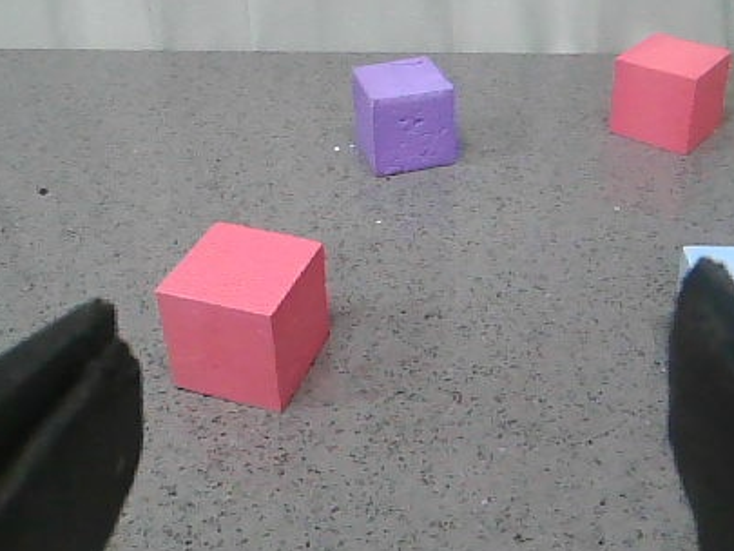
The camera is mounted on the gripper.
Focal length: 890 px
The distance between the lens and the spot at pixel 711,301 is 10.0 cm.
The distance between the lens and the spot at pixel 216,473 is 41.4 cm.
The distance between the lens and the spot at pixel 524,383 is 44.6 cm.
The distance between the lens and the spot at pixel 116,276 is 53.8 cm.
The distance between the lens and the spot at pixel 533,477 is 40.0 cm.
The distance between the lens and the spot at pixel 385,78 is 60.1 cm.
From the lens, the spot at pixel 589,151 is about 62.5 cm away.
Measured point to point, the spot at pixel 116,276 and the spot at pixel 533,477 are 27.4 cm apart.
